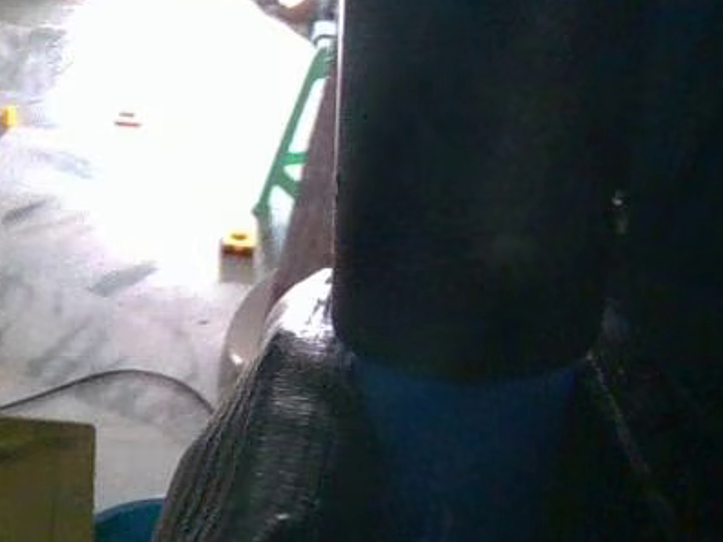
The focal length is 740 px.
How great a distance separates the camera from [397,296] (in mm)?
62

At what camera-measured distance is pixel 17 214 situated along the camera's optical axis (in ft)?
3.981

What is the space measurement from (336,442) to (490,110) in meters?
0.030

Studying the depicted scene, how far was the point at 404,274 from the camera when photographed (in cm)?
6.1

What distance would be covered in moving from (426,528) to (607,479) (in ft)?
0.060

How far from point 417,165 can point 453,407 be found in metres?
0.022

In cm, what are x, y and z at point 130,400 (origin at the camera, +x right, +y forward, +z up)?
(-29.8, 96.7, -16.8)

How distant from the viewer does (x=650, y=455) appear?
62mm

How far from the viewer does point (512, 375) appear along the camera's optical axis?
64mm

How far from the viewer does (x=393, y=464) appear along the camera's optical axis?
0.070 metres

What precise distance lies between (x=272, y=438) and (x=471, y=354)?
0.018m

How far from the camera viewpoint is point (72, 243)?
118.8cm

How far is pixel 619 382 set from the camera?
67mm

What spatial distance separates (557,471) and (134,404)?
3.144 ft

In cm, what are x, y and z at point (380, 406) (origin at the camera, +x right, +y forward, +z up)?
(0.2, 6.7, -1.2)

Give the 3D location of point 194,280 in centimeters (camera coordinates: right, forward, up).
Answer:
(-26.4, 118.7, -1.5)

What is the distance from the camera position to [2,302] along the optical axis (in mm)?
1049

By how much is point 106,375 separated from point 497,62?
1009 mm
